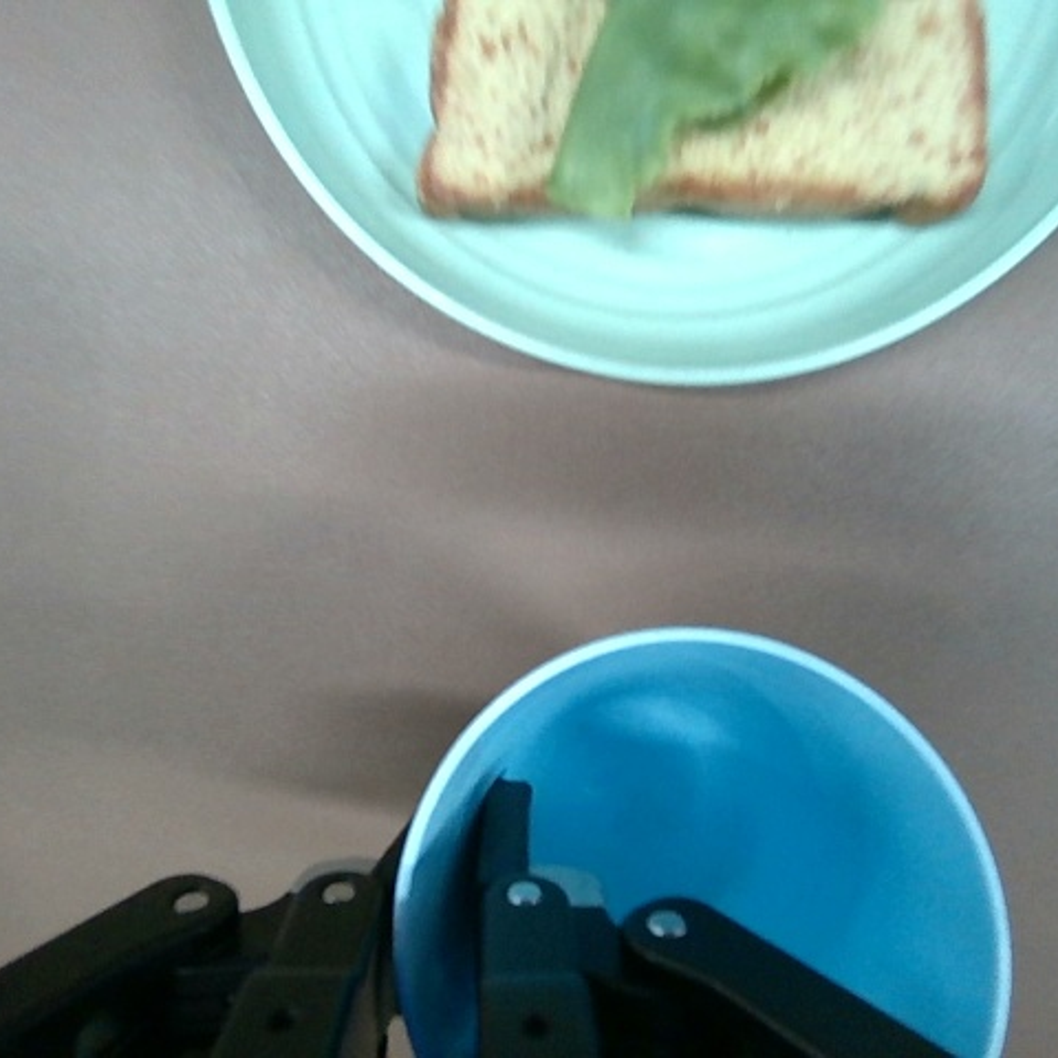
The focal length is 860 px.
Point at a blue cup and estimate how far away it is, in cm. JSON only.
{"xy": [710, 765], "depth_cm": 18.7}
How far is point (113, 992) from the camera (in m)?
0.097
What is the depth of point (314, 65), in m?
0.183
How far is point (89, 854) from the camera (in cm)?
22.9
